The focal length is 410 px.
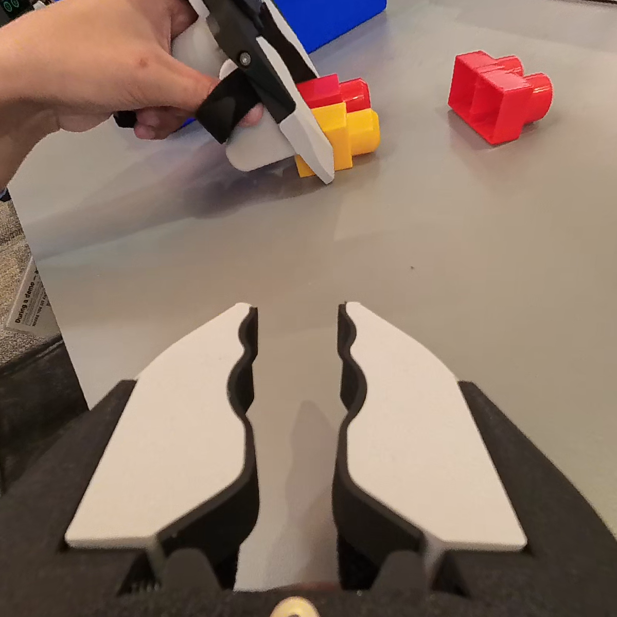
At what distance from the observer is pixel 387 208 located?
265mm

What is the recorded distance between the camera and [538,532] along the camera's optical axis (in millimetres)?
62

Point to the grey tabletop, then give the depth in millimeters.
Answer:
[501, 272], 214 millimeters

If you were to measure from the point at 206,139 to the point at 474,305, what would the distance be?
288 millimetres

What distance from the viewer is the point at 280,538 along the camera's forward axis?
157 millimetres

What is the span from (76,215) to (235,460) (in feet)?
1.14

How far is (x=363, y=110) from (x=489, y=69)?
80 millimetres

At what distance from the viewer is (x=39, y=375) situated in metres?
0.34

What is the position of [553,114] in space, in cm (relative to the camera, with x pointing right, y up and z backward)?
(16.0, 12.6, -28.6)

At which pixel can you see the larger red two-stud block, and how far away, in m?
[495,96], 0.270 m

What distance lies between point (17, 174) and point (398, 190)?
1.283ft

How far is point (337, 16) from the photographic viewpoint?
1.410 feet

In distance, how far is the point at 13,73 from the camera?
9.22 inches

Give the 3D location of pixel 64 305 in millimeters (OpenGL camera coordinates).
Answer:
(-166, 1, -279)

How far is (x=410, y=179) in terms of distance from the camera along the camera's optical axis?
27.8 centimetres

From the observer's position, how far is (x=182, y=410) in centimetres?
8.3
